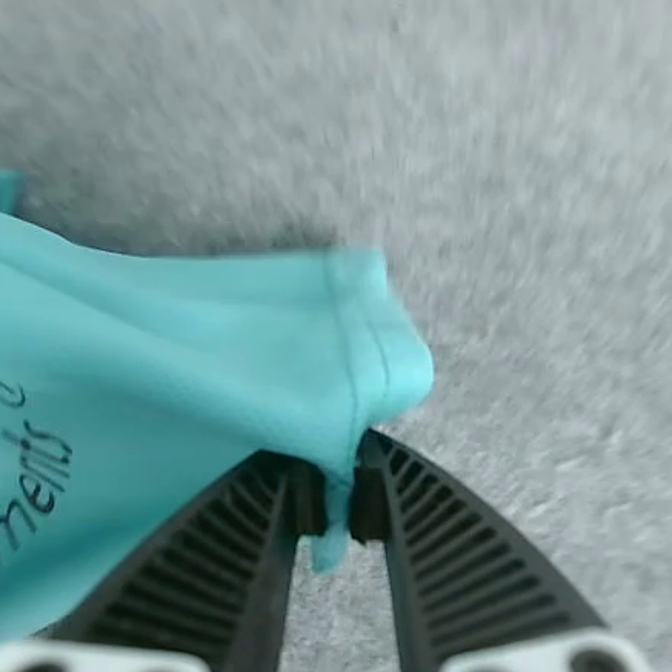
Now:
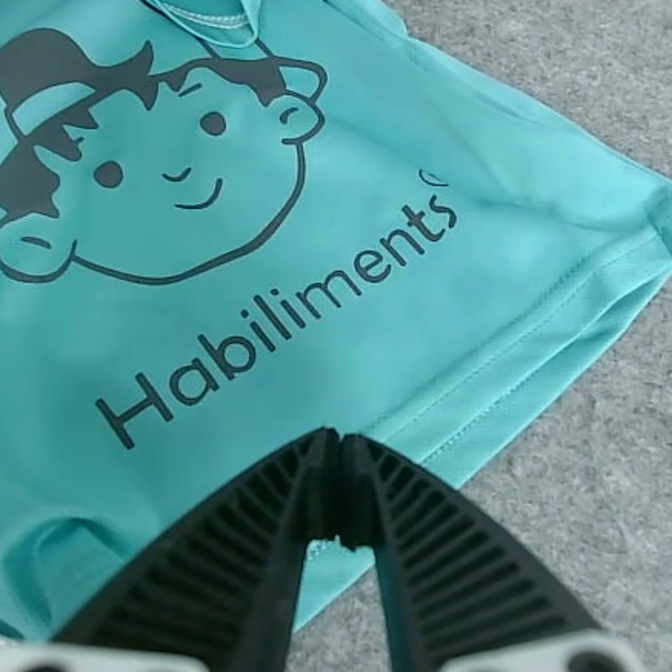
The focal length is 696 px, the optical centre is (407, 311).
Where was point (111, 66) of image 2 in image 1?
out of view
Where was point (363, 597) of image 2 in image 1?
hidden
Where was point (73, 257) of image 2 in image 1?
out of view
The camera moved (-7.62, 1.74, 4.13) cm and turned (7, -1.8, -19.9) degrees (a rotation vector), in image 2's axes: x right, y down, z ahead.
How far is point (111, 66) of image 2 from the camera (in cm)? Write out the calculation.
Same point in image 1: out of view, so can't triangulate
Depth ≈ 23.6 cm
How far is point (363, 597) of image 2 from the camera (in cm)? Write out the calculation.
Same point in image 1: hidden, so can't triangulate
Depth ≈ 19.8 cm
